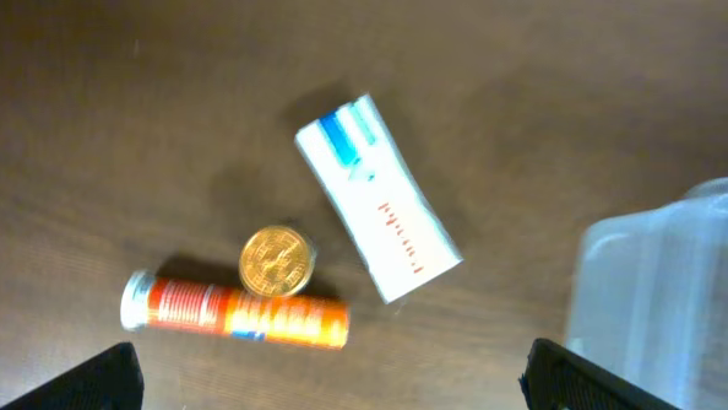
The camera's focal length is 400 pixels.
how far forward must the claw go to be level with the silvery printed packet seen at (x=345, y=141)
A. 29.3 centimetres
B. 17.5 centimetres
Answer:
B
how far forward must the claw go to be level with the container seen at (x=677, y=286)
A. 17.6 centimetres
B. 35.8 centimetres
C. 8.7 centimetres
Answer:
C
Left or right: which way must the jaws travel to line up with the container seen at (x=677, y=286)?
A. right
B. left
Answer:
A
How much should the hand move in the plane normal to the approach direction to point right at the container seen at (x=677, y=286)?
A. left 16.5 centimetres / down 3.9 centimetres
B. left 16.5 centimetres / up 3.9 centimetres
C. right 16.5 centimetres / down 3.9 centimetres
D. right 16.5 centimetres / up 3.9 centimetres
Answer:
C
